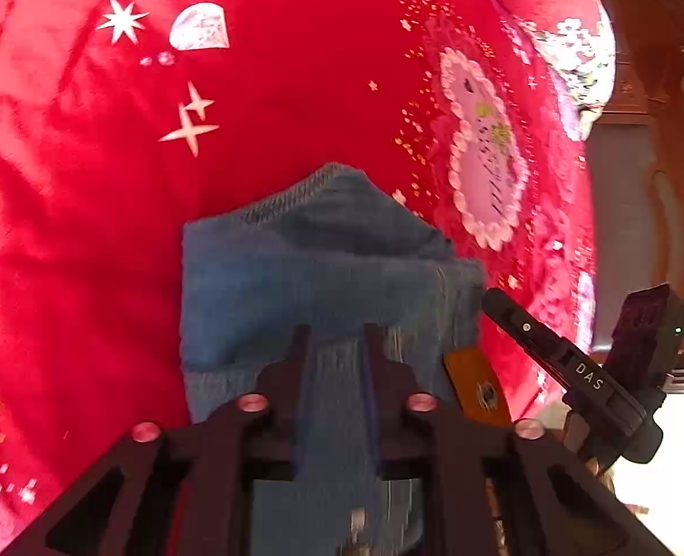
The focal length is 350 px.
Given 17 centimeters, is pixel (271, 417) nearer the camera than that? yes
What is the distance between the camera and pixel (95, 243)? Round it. 12 centimeters
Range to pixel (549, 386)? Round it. 52 centimeters
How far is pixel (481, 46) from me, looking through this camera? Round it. 39 centimeters
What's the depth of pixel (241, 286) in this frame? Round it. 14 centimeters
